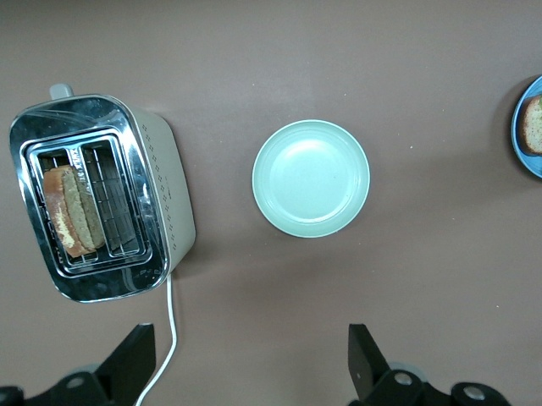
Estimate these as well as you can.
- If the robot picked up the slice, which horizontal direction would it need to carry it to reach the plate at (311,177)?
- Right.
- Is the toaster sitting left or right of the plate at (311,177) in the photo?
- Left.
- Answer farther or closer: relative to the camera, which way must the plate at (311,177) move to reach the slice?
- Closer.
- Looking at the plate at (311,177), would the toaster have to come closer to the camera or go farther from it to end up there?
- Farther.
